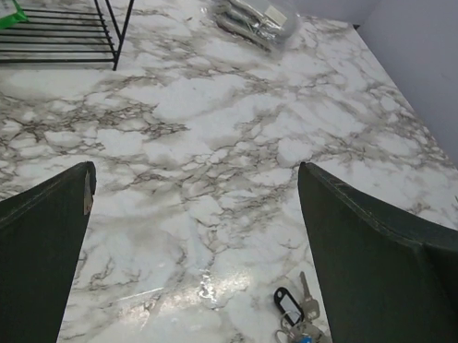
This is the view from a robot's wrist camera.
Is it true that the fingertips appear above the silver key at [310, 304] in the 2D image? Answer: Yes.
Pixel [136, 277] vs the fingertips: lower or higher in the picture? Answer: Pixel [136, 277] is lower in the picture.
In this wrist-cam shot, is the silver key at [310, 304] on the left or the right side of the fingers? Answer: The side of the gripper that the silver key at [310, 304] is on is the right.
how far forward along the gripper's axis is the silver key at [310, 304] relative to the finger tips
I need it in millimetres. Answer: In the gripper's forward direction, the gap from the tips to the silver key at [310, 304] measures 27 mm.
